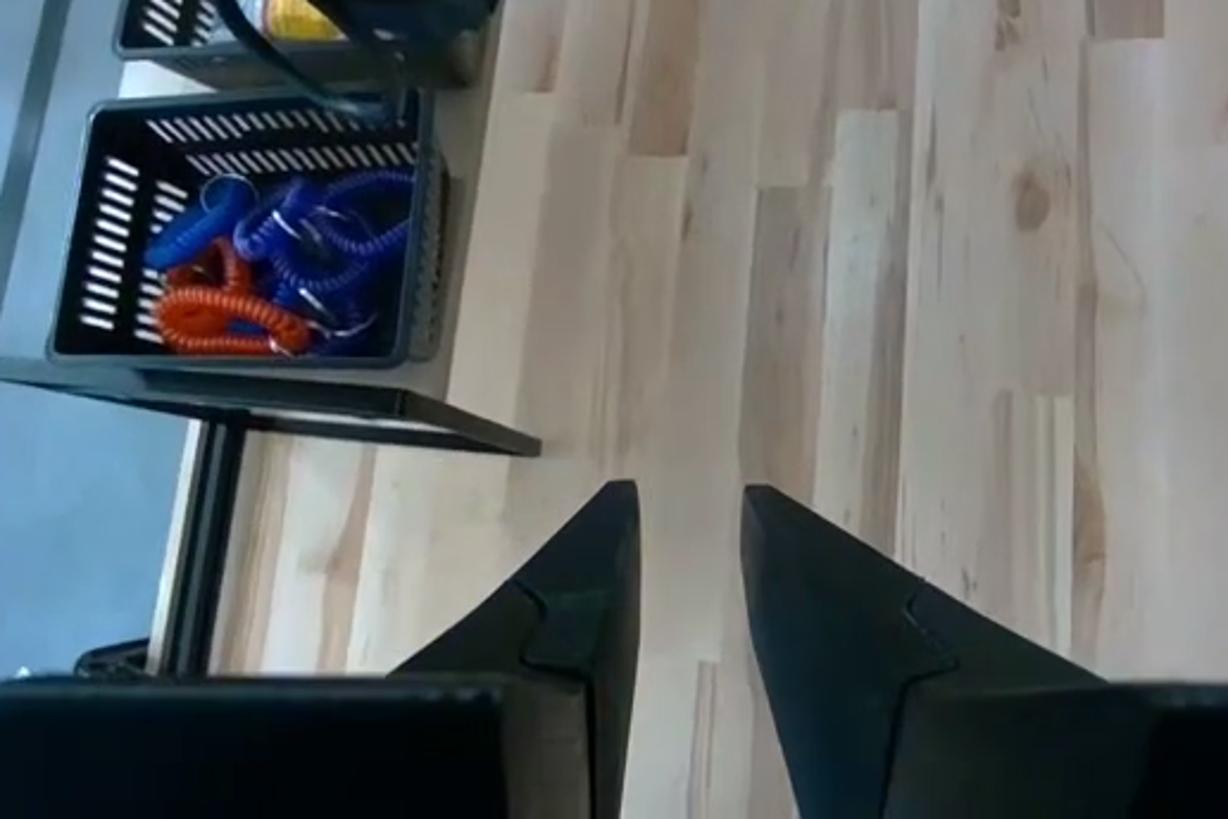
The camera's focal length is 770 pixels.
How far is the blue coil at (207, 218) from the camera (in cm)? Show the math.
Physical span: about 5.4 cm
Endpoints: (156, 270), (246, 181)
Span in the image = sqrt((246 - 156)^2 + (270 - 181)^2) = 127 px
Depth = focal length * physical span / span in the image = 770 * 5.4 / 127 = 32.7 cm
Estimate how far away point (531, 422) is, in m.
0.47
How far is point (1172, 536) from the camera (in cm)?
39.1
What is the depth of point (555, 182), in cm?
49.1
